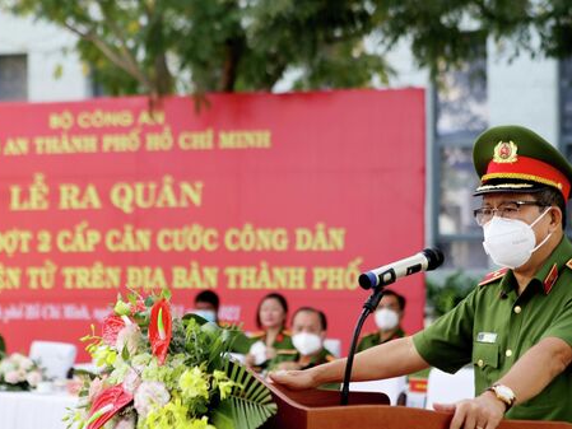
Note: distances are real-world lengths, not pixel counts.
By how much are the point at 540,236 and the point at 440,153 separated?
20684mm

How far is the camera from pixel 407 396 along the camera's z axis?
39.7 ft

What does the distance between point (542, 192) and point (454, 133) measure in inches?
813

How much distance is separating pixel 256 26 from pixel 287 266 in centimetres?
199

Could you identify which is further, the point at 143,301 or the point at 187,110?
the point at 187,110

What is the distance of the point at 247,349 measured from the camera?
1379cm

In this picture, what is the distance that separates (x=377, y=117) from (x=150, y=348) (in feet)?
34.5

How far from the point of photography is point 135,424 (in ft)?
13.5

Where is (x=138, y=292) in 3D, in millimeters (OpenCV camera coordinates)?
(-339, 178, 4469)

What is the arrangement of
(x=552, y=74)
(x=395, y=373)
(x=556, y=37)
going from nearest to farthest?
(x=395, y=373) → (x=556, y=37) → (x=552, y=74)

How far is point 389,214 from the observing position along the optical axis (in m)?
14.6

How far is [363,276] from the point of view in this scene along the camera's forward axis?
4.36 meters

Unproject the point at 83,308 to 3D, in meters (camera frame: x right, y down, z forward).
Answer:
(-1.66, 0.77, 15.96)

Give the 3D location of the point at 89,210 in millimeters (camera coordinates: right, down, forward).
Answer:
(-1603, -31, 15909)

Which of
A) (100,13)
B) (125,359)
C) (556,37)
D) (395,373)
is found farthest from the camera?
(100,13)

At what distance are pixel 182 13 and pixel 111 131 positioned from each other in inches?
46.7

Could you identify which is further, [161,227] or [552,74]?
[552,74]

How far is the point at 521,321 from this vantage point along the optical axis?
191 inches

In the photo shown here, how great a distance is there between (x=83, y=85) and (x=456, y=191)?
19.4ft

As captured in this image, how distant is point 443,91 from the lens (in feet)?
61.1

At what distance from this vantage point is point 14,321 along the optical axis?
1621 cm

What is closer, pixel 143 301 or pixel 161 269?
pixel 143 301

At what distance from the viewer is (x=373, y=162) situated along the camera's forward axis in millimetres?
14649
